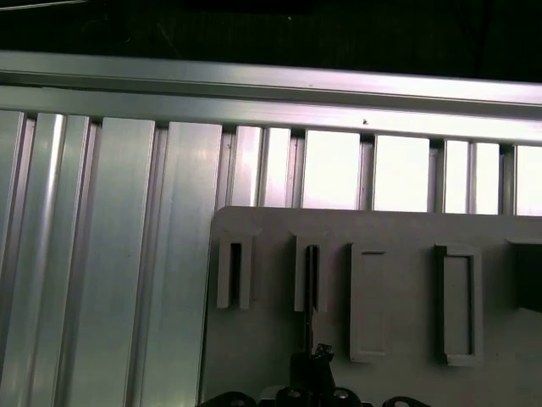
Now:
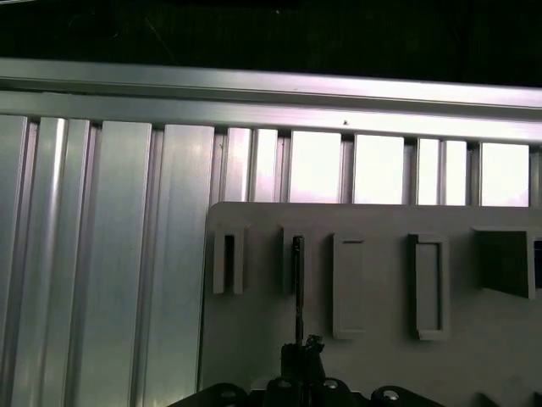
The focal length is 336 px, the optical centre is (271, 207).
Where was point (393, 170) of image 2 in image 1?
[417, 175]
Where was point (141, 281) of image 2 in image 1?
[139, 291]
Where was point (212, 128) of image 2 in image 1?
[219, 126]
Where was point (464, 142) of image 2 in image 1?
[497, 145]
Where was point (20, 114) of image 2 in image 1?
[17, 110]
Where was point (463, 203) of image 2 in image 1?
[496, 212]
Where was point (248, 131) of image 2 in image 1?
[259, 129]
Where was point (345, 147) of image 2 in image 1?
[364, 149]
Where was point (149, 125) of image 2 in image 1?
[152, 122]
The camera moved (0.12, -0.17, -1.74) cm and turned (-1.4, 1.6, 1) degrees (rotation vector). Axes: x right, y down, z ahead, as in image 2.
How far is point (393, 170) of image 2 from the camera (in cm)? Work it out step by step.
Same point in image 1: (417, 175)
Lens distortion: small
Corrected for the turn = (417, 175) rotated by (1.4, -1.6, -1) degrees = (406, 165)
Shift in x = 406 - 393 = 13 px
Pixels from centre = 406 - 271 = 135 px
Depth = (focal length * move right - pixels from centre * move ahead) / shift = (336 * 0.12 - 135 * (-1.74)) / 13 = (40.32 - (-234.9)) / 13 = 275.22 / 13 = 21.2 cm
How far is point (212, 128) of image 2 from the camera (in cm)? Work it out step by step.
Same point in image 1: (219, 126)
Lens distortion: small
Corrected for the turn = (219, 126) rotated by (1.4, -1.6, -1) degrees = (207, 118)
Shift in y = 118 - 128 = -10 px
Pixels from centre = 118 - 207 = -89 px
Depth = (focal length * move down - pixels from centre * move ahead) / shift = (336 * (-0.17) - (-89) * (-1.74)) / (-10) = (-57.12 - 154.86) / (-10) = -211.98 / (-10) = 21.2 cm
